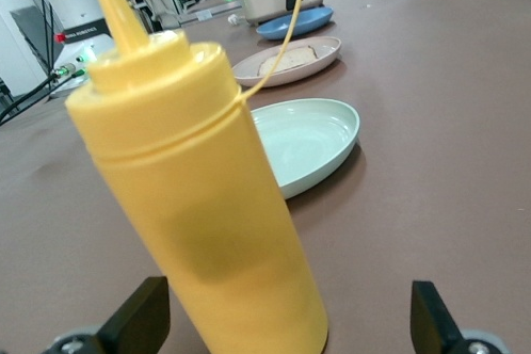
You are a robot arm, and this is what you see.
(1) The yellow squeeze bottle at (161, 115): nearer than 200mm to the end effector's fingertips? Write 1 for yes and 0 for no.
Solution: 1
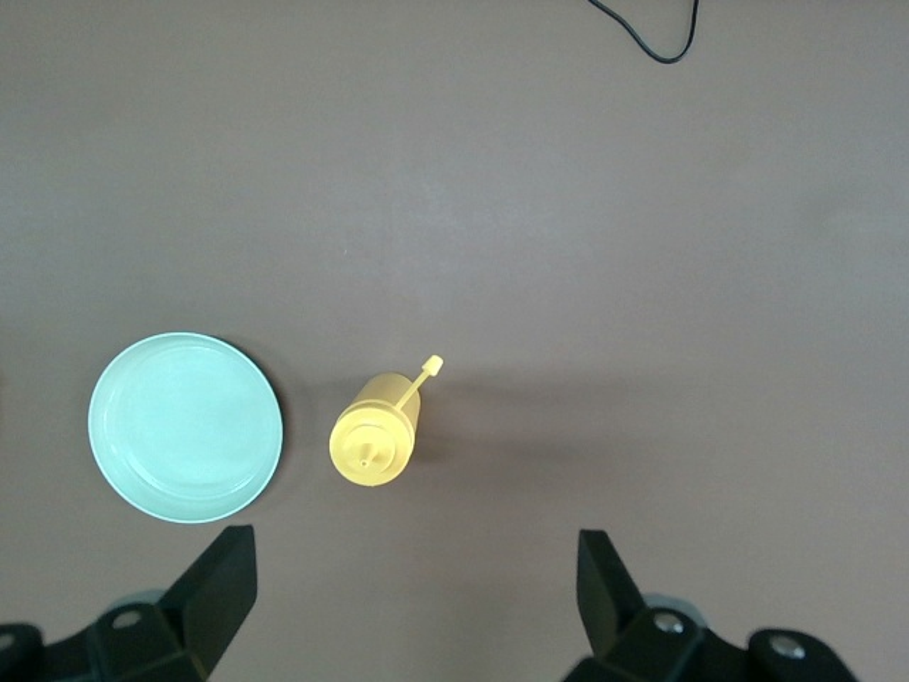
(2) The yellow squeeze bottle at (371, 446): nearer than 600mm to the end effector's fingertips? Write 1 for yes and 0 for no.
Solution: 1
